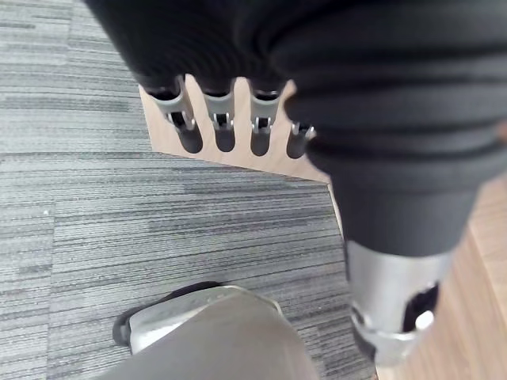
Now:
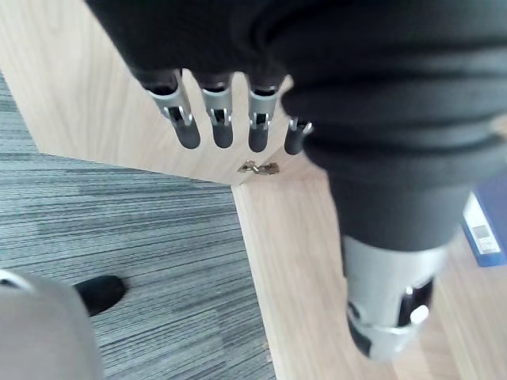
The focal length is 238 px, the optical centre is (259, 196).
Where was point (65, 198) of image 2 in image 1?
[172, 196]
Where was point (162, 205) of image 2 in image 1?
[259, 205]
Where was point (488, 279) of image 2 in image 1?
out of view
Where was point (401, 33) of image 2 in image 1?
on the gripper
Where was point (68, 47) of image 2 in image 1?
hidden
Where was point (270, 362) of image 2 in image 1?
out of view
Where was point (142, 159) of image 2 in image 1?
[247, 155]
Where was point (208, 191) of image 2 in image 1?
[304, 191]
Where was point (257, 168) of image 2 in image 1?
hidden
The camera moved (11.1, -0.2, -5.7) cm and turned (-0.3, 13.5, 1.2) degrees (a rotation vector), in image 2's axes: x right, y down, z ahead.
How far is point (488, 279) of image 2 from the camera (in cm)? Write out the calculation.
In image 1: out of view, so can't triangulate
Depth ~ 35.0 cm
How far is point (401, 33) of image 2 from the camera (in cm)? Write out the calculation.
In image 1: it moves with the camera, so can't triangulate
Depth ~ 3.6 cm
